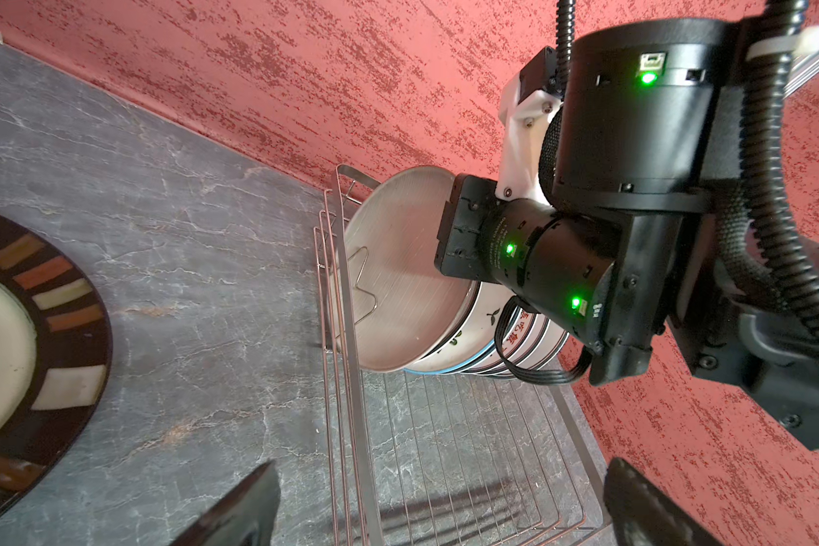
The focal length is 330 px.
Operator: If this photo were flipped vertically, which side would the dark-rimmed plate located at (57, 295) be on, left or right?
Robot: left
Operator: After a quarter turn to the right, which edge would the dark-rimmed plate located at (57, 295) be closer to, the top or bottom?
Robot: top
